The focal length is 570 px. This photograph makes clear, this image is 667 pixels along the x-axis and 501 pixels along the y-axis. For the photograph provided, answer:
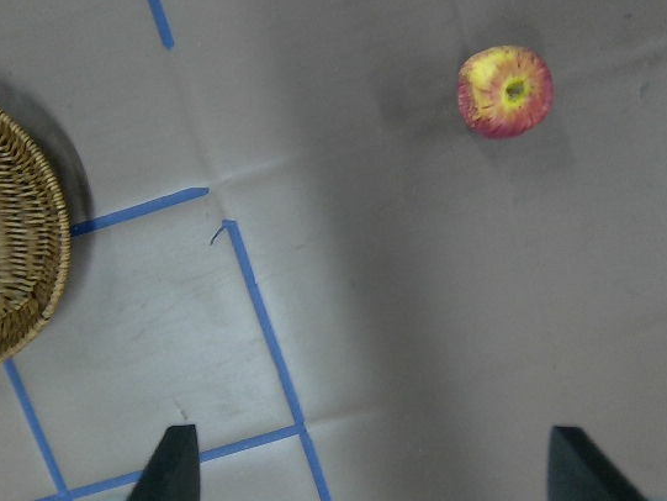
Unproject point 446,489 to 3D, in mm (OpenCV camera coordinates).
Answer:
(106, 224, 537)

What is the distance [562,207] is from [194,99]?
1.076 feet

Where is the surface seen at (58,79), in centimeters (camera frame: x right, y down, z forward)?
(-22.3, -13.9, 45.7)

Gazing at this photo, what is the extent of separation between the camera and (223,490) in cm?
52.4

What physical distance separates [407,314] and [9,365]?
356 millimetres

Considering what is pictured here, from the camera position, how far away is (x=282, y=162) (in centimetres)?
48.1

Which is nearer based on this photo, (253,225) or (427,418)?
(253,225)

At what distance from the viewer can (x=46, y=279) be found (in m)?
0.467

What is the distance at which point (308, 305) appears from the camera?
1.645ft

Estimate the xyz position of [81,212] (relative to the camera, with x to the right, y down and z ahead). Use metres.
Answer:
(-0.212, -0.032, 0.476)

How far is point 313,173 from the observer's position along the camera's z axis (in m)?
0.484

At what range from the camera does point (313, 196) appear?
48.7 cm

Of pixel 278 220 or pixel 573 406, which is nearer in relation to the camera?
pixel 278 220

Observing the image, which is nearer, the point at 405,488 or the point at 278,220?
the point at 278,220

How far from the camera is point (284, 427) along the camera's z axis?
518 millimetres

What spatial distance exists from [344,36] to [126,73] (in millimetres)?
181

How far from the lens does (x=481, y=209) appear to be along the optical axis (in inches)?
19.59

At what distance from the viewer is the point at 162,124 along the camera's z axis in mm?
469

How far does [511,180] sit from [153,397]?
0.368m

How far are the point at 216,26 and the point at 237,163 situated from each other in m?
0.111

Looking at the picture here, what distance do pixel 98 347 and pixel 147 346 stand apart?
0.142ft
